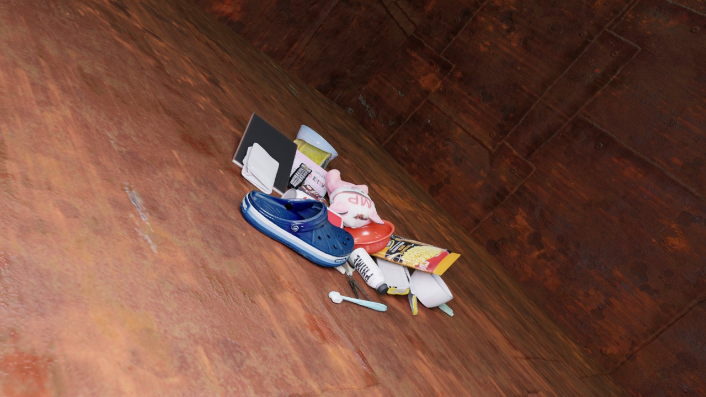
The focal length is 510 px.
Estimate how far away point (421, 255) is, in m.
1.220
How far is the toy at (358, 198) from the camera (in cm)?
122.8
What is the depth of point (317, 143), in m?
1.596
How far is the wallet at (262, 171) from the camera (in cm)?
111.5
